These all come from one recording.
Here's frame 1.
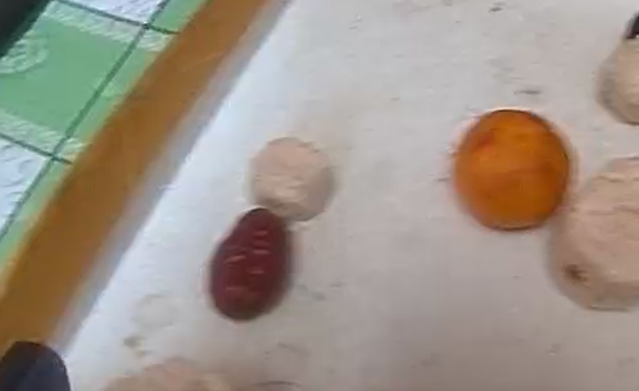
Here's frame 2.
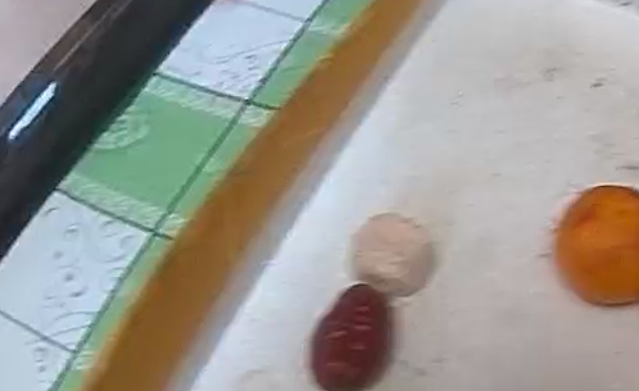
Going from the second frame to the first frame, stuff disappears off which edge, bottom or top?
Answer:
top
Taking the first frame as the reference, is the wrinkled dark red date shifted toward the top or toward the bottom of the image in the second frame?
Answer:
toward the bottom
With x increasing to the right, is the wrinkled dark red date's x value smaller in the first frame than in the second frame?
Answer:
yes
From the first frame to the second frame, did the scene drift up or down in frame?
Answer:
down
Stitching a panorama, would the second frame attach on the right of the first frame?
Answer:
no
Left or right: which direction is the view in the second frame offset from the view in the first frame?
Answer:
left
